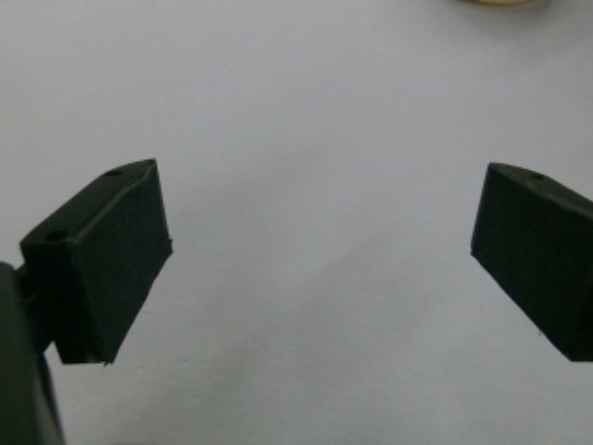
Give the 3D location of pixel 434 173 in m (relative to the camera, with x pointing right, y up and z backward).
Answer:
(0.067, 0.024, -0.194)

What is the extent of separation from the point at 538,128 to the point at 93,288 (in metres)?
0.226

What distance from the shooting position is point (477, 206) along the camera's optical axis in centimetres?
18.4

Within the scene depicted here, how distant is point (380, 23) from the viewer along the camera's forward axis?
262mm

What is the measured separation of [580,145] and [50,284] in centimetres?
24.0

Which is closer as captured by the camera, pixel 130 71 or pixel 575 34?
pixel 130 71

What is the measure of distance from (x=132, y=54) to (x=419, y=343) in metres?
0.222

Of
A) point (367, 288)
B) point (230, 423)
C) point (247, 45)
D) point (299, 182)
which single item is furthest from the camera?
point (247, 45)

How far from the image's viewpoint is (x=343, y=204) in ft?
0.599

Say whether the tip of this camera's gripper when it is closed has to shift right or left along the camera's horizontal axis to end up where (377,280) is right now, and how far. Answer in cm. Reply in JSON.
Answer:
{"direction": "right", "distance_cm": 2.7}

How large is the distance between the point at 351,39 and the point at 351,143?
89mm

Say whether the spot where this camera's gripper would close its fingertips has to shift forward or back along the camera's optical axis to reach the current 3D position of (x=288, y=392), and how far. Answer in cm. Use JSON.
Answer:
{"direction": "forward", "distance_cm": 3.1}

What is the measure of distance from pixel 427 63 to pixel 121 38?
7.36 inches

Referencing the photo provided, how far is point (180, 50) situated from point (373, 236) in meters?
0.164

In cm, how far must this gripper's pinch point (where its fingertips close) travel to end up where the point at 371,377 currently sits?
7.2

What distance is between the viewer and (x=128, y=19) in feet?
0.846

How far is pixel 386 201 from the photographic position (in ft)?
0.606

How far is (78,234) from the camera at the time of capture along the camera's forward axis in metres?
0.069

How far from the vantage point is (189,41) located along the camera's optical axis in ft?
0.809

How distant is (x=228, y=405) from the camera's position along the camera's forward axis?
5.37 inches

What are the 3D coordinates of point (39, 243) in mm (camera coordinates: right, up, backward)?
(-43, -4, -67)

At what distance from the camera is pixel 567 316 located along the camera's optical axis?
0.076 metres

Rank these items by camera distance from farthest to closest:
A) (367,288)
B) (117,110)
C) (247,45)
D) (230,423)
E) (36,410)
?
(247,45)
(117,110)
(367,288)
(230,423)
(36,410)

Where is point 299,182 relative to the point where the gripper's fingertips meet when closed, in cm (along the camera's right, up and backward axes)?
(-0.4, 1.4, -8.1)

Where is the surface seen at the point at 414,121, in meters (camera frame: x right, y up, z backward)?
(0.063, 0.054, -0.213)

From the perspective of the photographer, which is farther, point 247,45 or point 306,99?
point 247,45
